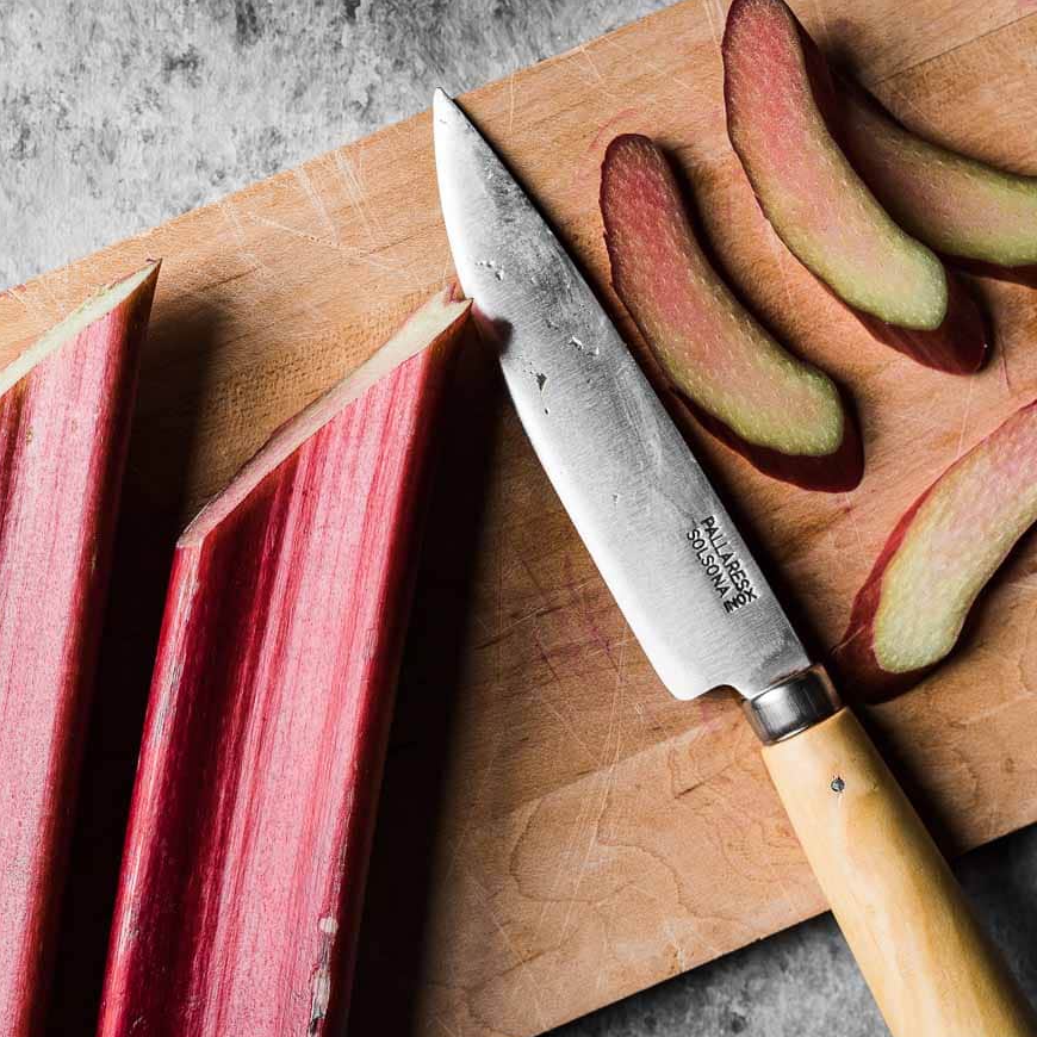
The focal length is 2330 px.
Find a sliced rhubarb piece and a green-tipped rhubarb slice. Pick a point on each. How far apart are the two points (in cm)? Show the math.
Sliced rhubarb piece: pixel (248, 899), depth: about 36.6 cm
Green-tipped rhubarb slice: pixel (832, 191), depth: about 37.0 cm
Gap across the image: about 14.5 cm
Depth gap = 37.0 - 36.6 = 0.4 cm
Distance = sqrt(gap across the image^2 + depth gap^2) = sqrt(14.5^2 + 0.4^2) = 14.5 cm
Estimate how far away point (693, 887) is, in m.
0.380
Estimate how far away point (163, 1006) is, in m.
0.366
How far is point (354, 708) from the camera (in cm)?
35.9
